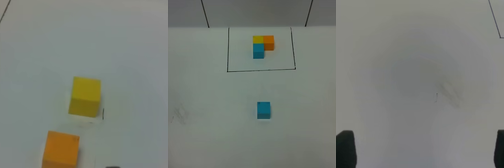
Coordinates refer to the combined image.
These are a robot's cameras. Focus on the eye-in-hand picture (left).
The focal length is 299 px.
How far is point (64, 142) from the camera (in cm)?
36.1
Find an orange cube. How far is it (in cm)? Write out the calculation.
Location: (61, 154)
Endpoints: (44, 151), (77, 157)
Span in pixels = √((77 − 44)² + (157 − 151)²) = 34 px
Physical span ≈ 4.0 cm
Distance = focal length × physical span / span in pixels = 299 × 4.0 / 34 = 35.2 cm
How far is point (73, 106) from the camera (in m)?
0.423
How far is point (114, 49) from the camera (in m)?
0.541
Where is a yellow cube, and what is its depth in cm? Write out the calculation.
Location: (84, 96)
Endpoints: (83, 115), (88, 78)
Span in pixels = √((88 − 83)² + (115 − 78)²) = 37 px
Physical span ≈ 5.4 cm
Distance = focal length × physical span / span in pixels = 299 × 5.4 / 37 = 43.6 cm
